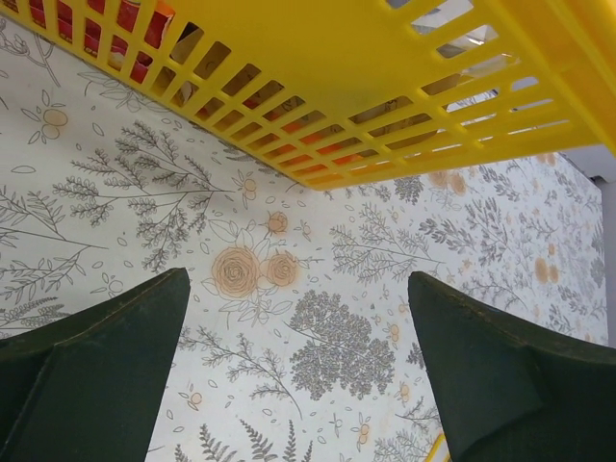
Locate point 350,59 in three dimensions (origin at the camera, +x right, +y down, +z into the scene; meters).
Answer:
(0.022, -0.078, 0.167)

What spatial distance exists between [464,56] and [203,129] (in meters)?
0.202

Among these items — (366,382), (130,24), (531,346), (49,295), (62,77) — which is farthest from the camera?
(366,382)

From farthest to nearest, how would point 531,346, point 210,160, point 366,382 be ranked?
point 366,382 → point 210,160 → point 531,346

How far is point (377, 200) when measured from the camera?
38.8 cm

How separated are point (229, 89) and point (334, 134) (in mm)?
69

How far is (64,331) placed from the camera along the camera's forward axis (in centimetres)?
8.4

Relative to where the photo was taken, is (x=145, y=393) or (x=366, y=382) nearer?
(x=145, y=393)

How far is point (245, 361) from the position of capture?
0.933ft

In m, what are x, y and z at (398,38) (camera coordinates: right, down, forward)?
(0.039, -0.078, 0.148)

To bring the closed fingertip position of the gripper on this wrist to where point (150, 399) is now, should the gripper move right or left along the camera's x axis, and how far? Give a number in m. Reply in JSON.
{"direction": "left", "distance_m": 0.045}

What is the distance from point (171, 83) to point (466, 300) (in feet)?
0.693

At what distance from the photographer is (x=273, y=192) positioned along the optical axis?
0.320 meters

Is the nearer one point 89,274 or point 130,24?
point 130,24

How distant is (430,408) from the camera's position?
15.30 inches

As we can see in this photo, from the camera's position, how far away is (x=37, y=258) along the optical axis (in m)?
0.221

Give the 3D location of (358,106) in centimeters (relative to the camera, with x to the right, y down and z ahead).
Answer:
(3.0, -6.7, 19.6)

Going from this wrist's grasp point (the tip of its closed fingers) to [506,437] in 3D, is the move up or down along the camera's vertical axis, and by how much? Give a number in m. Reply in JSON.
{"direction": "down", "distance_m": 0.025}

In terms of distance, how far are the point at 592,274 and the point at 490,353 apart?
75.9cm

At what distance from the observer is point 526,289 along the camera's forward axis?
53.3 centimetres

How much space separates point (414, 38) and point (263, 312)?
218 millimetres

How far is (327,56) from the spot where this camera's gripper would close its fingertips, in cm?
10.2

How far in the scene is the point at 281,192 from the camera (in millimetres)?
324

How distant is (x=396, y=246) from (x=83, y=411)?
1.138 ft

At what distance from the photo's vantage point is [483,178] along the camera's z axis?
1.673 feet

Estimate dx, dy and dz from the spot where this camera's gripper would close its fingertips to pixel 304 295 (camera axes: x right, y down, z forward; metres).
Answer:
(0.005, 0.034, 0.173)

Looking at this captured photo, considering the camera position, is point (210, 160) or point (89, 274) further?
point (210, 160)
